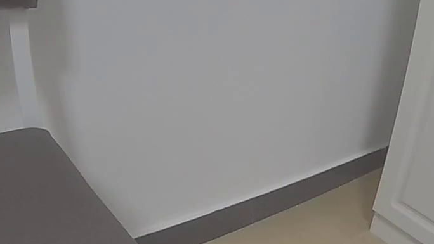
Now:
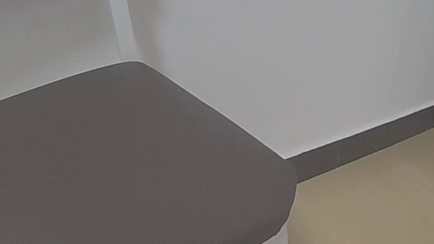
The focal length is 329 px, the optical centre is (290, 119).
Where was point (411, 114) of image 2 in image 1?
[328, 169]
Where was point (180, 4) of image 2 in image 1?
[90, 61]
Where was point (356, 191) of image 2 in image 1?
out of view
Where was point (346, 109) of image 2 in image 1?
[260, 167]
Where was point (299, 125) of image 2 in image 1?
[211, 183]
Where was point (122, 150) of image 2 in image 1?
out of view
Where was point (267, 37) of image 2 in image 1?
[180, 98]
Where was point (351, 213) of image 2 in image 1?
out of view
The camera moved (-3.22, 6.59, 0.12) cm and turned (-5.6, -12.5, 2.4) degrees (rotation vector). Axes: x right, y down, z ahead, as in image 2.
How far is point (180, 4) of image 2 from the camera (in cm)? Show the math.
In image 1: (90, 61)
Lens distortion: too large to triangulate
Depth by eye: about 53.9 cm
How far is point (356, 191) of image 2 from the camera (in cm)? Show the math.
In image 1: out of view, so can't triangulate
Depth by eye: about 82.7 cm
